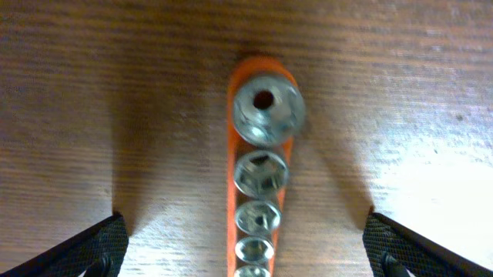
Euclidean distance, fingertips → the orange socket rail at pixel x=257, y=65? 0.061 meters
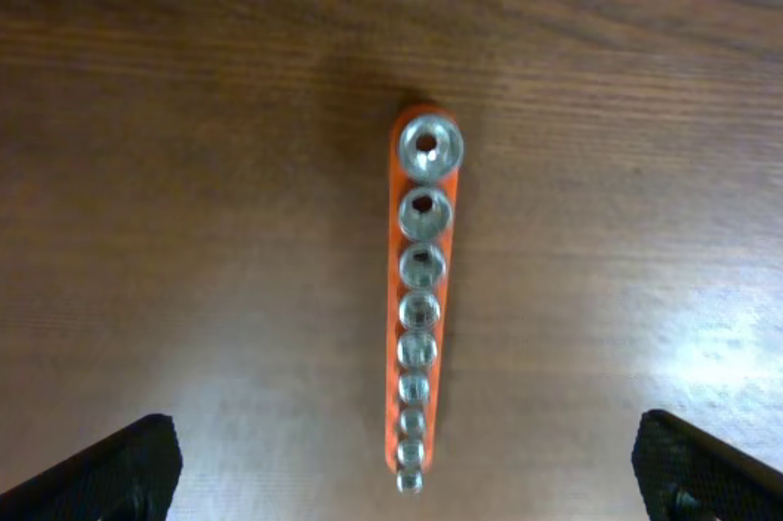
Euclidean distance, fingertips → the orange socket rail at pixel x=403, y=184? 0.062 meters
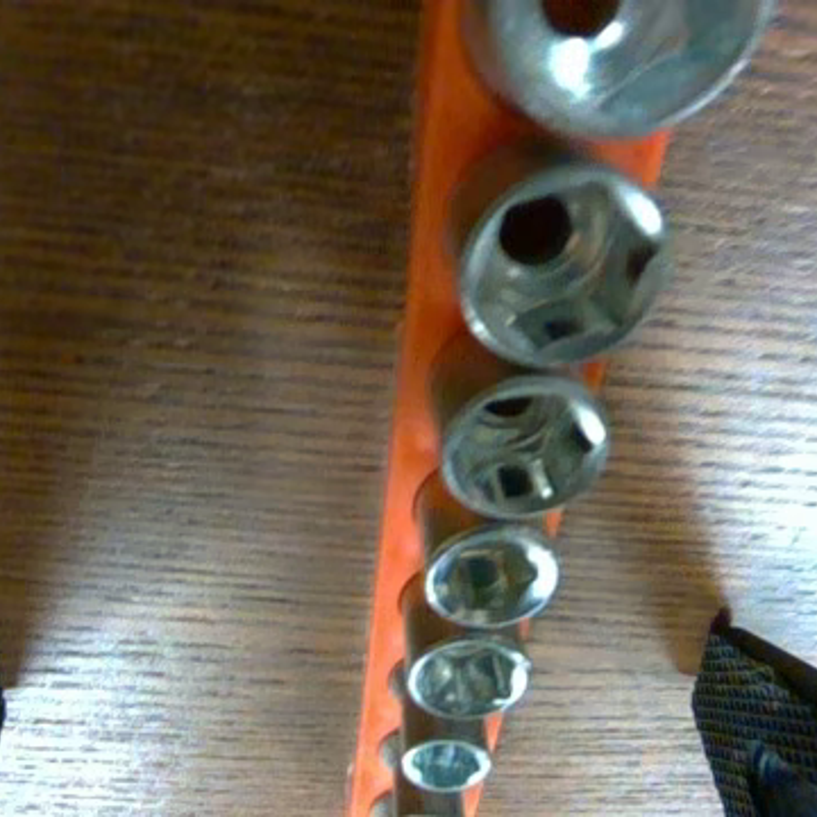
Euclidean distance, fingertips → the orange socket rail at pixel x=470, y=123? 0.070 meters
